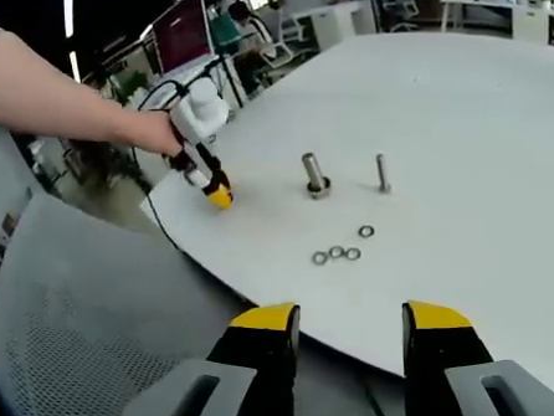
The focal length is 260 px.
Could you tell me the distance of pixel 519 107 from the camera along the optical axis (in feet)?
1.049

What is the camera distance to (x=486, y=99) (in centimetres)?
37.4

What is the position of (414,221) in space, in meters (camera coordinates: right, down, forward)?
(0.161, 0.018, 0.282)

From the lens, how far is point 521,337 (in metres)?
0.141

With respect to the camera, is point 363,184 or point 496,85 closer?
point 363,184

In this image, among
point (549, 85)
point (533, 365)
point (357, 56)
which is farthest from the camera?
point (357, 56)

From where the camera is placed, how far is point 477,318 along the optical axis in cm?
17.8

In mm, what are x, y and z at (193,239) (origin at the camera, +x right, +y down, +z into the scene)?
(-145, 53, 435)

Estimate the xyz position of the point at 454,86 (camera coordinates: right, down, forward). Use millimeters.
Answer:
(384, -276, 446)

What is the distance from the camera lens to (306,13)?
3078 millimetres

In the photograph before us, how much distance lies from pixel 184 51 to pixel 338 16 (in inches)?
122.64

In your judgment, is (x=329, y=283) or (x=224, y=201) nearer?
(x=329, y=283)

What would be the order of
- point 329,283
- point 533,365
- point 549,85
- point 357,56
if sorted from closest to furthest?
1. point 533,365
2. point 329,283
3. point 549,85
4. point 357,56

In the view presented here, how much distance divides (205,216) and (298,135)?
24.5 centimetres

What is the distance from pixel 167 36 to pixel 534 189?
110.4cm

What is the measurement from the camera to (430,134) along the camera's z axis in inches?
14.58

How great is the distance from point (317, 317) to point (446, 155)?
0.960 ft

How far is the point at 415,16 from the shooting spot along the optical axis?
11.385 feet

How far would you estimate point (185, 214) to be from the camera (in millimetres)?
497

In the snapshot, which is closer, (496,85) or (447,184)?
(447,184)

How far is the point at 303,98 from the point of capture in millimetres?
659

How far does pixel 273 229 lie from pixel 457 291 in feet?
0.819

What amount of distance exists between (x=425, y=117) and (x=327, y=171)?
218 millimetres
